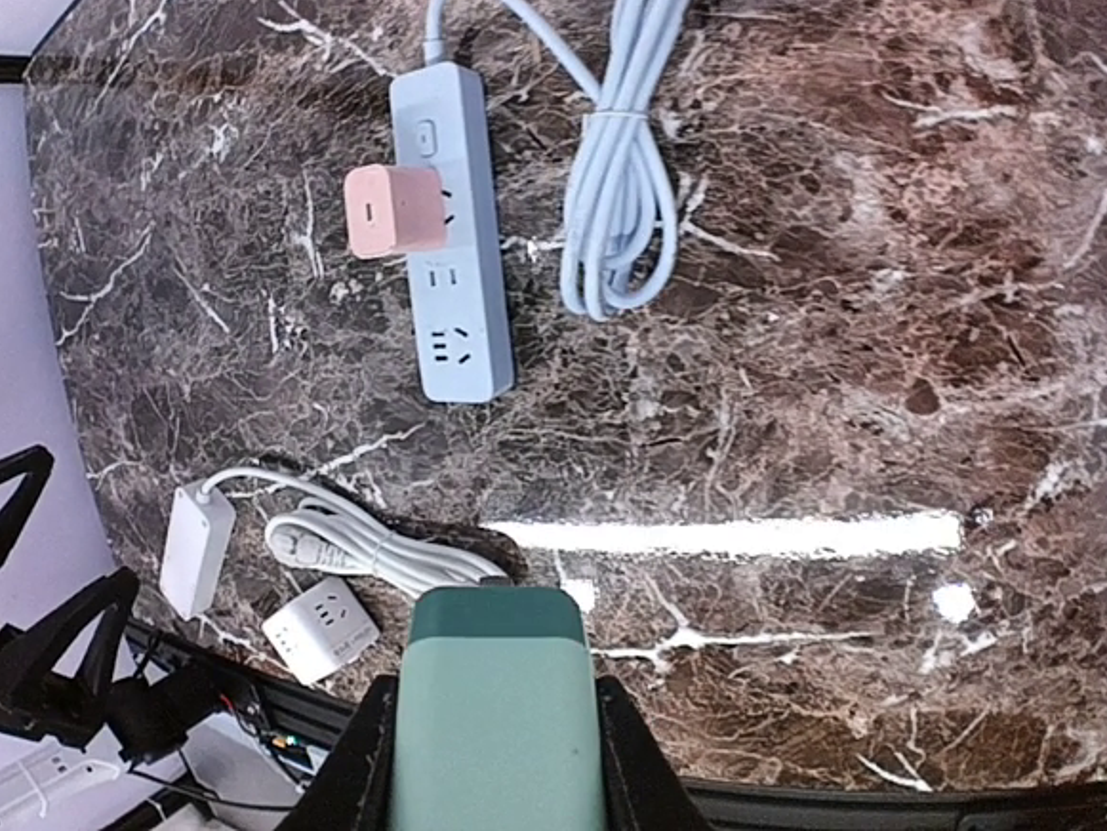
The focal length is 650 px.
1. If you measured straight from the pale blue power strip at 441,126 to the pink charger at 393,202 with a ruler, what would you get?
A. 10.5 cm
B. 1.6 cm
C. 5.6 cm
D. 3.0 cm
C. 5.6 cm
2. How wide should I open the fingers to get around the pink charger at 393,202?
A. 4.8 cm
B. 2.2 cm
A. 4.8 cm
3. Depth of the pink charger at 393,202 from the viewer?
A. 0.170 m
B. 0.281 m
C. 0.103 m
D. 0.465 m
B. 0.281 m
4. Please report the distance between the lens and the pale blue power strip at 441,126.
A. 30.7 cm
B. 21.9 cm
A. 30.7 cm
